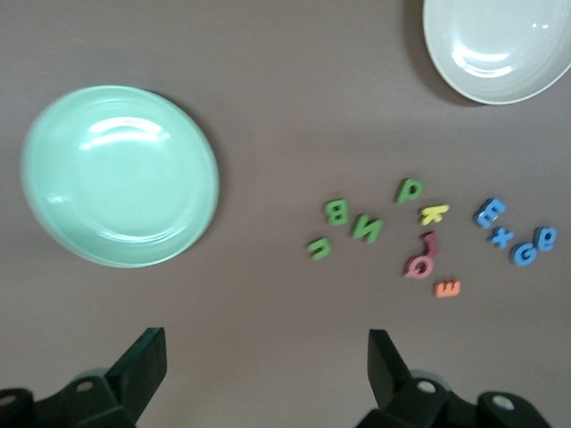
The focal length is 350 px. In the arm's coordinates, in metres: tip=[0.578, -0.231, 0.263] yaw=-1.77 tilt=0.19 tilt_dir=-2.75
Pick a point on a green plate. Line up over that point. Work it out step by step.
Green plate: at (119, 171)
Spot straight below the gripper: (256, 215)
Error right in the image ≈ -0.153 m
Error up in the image ≈ 0.060 m
Image right, in the arm's axes = (cos(yaw), sin(yaw)) = (cos(-1.77), sin(-1.77)) = (-0.198, -0.980)
Image up, in the arm's axes = (-sin(yaw), cos(yaw)) = (0.980, -0.198)
Move = error right * image right + error up * image up = -0.153 * (-0.198, -0.980) + 0.060 * (0.980, -0.198) = (0.089, 0.138) m
New position = tip + move = (0.578, -0.231) + (0.089, 0.138) = (0.667, -0.093) m
Distance to move = sqrt(0.089^2 + 0.138^2) = 0.164 m
Lined up to begin with (within 0.02 m)? 0.164 >= 0.02, so no
